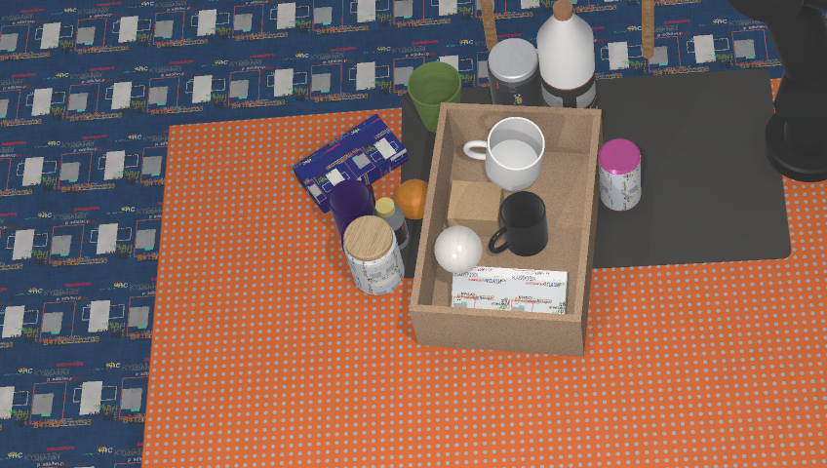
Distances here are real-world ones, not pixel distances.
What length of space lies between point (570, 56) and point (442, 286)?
0.420 meters

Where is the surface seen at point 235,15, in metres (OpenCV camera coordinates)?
(-0.454, -0.559, 4.138)

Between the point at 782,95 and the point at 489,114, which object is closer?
the point at 782,95

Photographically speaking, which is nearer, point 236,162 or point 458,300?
point 458,300

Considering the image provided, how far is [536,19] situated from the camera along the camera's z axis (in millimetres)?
4008

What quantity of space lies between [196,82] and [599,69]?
1000mm

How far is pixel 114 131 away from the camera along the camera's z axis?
4.006 m

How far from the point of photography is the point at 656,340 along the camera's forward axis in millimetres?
2510

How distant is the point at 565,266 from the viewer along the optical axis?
8.495 ft

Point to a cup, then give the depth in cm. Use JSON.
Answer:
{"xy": [433, 90], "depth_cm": 274.8}

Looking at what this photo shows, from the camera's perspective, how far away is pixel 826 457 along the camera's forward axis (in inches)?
93.79

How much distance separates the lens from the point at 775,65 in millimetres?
3852

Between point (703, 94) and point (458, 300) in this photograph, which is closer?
point (458, 300)

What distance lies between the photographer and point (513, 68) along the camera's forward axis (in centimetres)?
262.0

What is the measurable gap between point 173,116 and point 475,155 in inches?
62.09

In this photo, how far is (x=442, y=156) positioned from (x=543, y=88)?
0.649ft

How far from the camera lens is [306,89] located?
13.104 ft

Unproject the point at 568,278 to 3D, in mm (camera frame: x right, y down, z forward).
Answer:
(240, 69, 2520)
